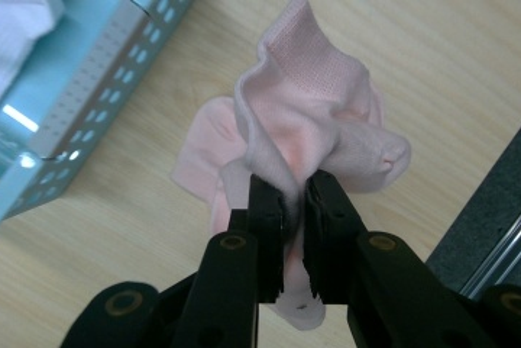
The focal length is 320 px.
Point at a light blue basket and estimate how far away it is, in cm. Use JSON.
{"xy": [23, 155], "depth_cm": 13.8}
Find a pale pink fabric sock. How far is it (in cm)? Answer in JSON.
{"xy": [300, 126], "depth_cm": 11.0}
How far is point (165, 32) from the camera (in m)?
0.199
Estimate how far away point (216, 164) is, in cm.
21.5
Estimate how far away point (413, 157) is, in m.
0.226
